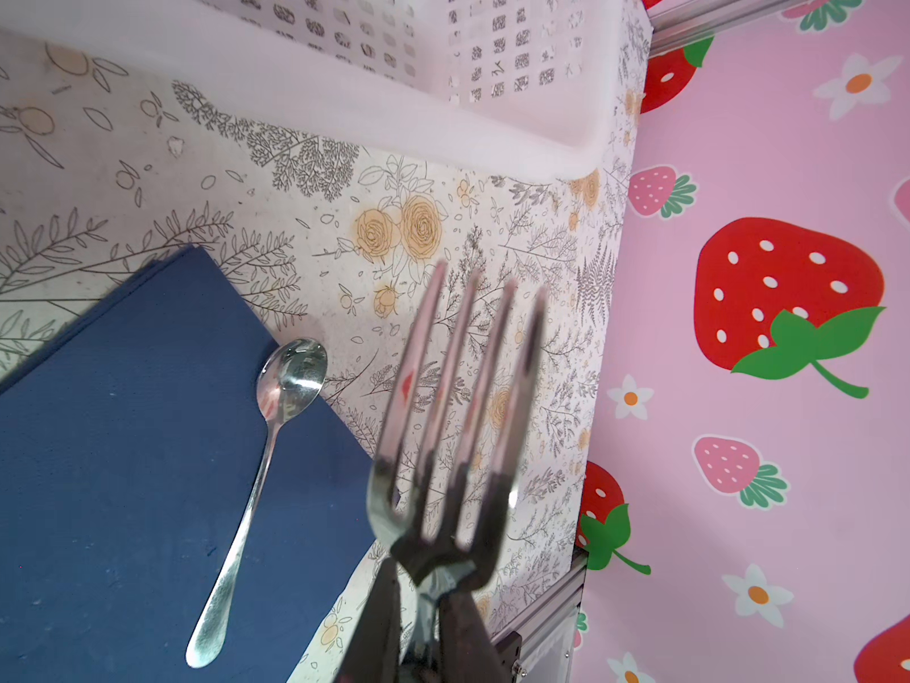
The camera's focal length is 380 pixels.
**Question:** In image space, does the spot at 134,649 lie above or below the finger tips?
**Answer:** below

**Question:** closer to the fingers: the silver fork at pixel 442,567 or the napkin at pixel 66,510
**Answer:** the silver fork

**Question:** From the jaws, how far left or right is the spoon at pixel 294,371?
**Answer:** 6.2 cm left

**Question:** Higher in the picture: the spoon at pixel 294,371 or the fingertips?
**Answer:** the spoon at pixel 294,371

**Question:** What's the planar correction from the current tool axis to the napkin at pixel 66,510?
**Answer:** 13.6 cm left, then 2.8 cm down

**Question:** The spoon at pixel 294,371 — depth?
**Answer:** 19.4 cm

